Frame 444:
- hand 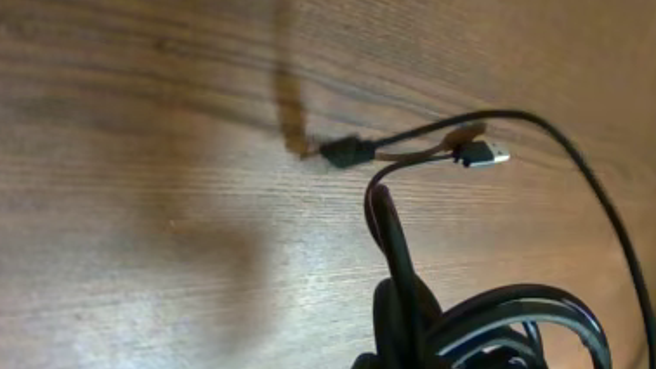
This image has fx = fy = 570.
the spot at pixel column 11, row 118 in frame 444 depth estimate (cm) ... 16.9
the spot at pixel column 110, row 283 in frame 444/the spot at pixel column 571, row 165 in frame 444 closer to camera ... spot at pixel column 110, row 283 in frame 444
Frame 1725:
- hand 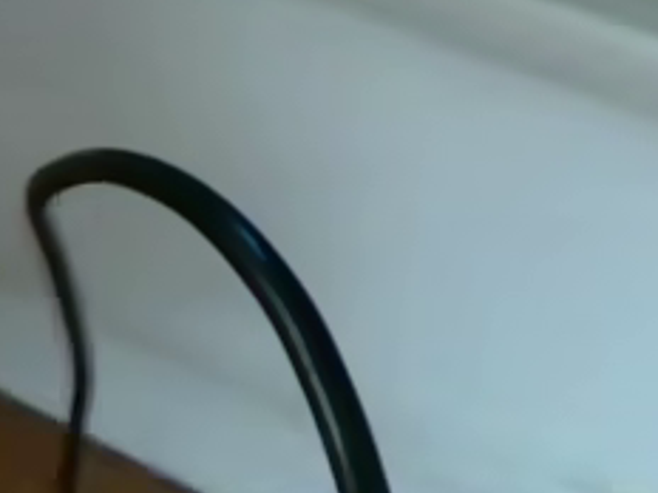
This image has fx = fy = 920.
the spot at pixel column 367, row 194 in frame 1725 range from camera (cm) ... 35.4
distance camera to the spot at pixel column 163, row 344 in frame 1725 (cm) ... 48.8
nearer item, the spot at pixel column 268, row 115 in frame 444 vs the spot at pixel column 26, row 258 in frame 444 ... spot at pixel column 26, row 258 in frame 444
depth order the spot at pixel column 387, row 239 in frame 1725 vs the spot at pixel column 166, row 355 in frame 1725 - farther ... spot at pixel column 166, row 355 in frame 1725
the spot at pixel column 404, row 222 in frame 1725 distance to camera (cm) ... 35.4
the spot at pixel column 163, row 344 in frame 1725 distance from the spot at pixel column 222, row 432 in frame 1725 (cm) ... 6.4
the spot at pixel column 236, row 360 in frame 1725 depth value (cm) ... 46.6
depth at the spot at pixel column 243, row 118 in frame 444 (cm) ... 21.4
